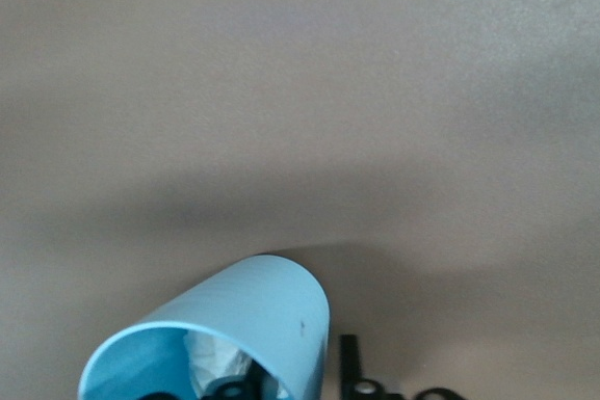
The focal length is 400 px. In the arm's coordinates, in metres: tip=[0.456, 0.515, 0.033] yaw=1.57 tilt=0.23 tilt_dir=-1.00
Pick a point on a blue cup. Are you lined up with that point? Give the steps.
Blue cup: pixel (264, 304)
Going straight down, the gripper lands at: (324, 317)
Gap right in the image ≈ -0.009 m
Gap up in the image ≈ 0.033 m
Image right, in the arm's axes = (cos(yaw), sin(yaw)) = (cos(1.57), sin(1.57)) = (0.001, 1.000)
Image up, in the arm's axes = (-sin(yaw), cos(yaw)) = (-1.000, 0.001)
Move = gap right * image right + gap up * image up = -0.009 * (0.001, 1.000) + 0.033 * (-1.000, 0.001) = (-0.033, -0.009) m
Target = tip + move = (0.456, 0.515) + (-0.033, -0.009) = (0.423, 0.506) m
Length of the move = sqrt((-0.033)^2 + (-0.009)^2) = 0.034 m
Lined up (within 0.02 m)? 0.034 >= 0.02, so no
